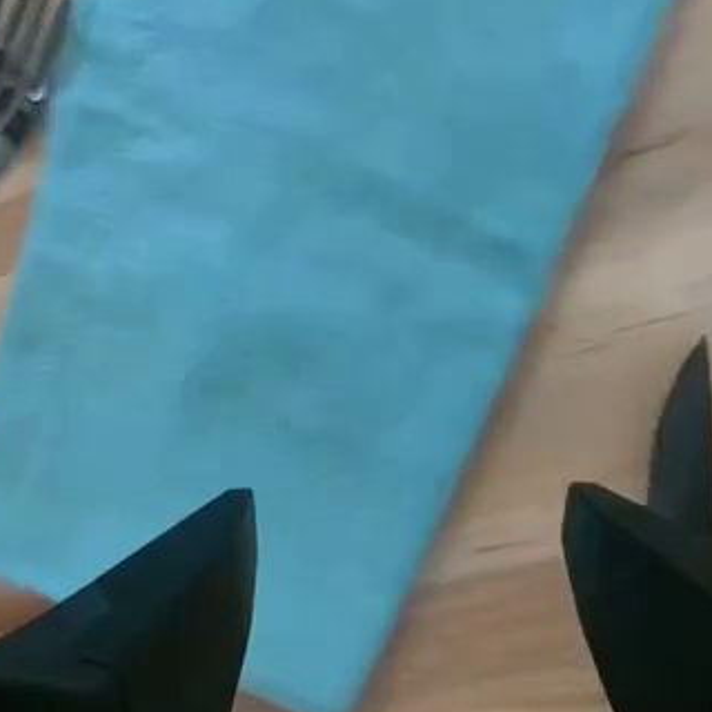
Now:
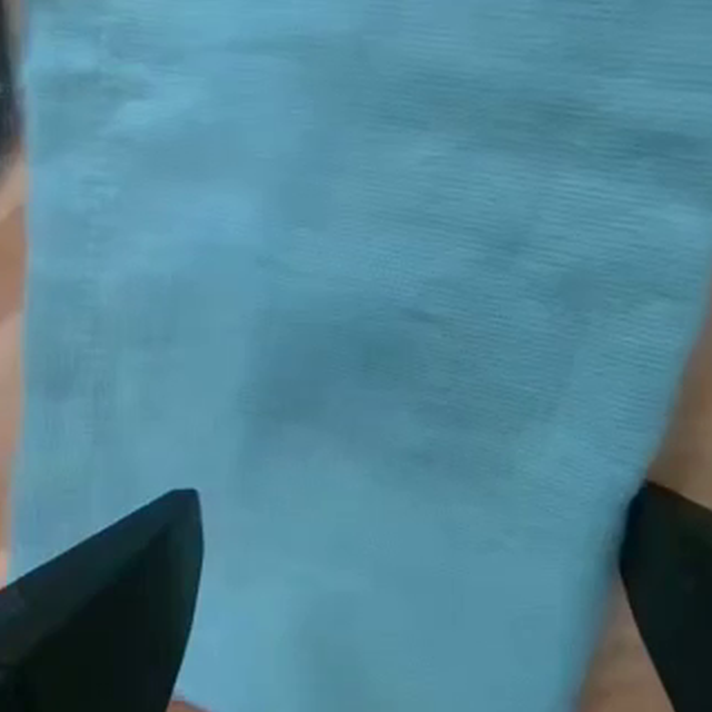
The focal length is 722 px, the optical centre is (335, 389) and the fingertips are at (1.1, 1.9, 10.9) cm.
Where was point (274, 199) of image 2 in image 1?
[241, 233]
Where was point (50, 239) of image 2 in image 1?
[51, 228]
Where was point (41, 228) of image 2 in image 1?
[44, 218]
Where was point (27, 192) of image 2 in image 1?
[37, 187]
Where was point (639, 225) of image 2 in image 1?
[484, 298]
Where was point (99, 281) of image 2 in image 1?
[85, 267]
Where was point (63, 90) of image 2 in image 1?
[90, 119]
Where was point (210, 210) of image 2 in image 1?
[188, 230]
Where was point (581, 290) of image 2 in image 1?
[435, 336]
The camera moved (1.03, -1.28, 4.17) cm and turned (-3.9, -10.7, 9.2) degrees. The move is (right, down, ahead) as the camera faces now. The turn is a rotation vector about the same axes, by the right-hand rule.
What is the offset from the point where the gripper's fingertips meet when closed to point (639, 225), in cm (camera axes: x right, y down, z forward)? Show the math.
Match in image 1: (484, 298)
Lens distortion: small, but the point shifts too little to triangulate reliably
Depth ~ 9.6 cm
Right of the camera = (x - centre x) * depth / focal length = (639 - 335) * 9.6 / 722 = 4.0 cm
Down from the camera = (y - centre y) * depth / focal length = (225 - 389) * 9.6 / 722 = -2.2 cm
Offset = (right, down, depth) - fingertips = (4.0, -2.2, 9.6) - (1.1, 1.9, 10.9) = (2.9, -4.1, -1.3) cm
Between the fingers? no
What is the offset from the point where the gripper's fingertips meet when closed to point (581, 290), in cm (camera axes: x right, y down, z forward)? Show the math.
Match in image 1: (435, 336)
Lens distortion: small
Corrected for the turn = (435, 336) rotated by (3.9, 10.7, -9.2) degrees = (564, 256)
Disparity in y = 256 - 290 = -34 px
Pixels from centre = 256 - 389 = -133 px
Depth = (focal length * move down - pixels from centre * move ahead) / disparity = (722 * (-1.28) - (-133) * 4.17) / (-34) = (-924.16 - (-554.61)) / (-34) = -369.55 / (-34) = 10.9 cm
Right of the camera = (x - centre x) * depth / focal length = (581 - 335) * 10.9 / 722 = 3.7 cm
Down from the camera = (y - centre y) * depth / focal length = (290 - 389) * 10.9 / 722 = -1.5 cm
Offset = (right, down, depth) - fingertips = (3.7, -1.5, 10.9) - (1.1, 1.9, 10.9) = (2.6, -3.4, 0.0) cm
Between the fingers? no
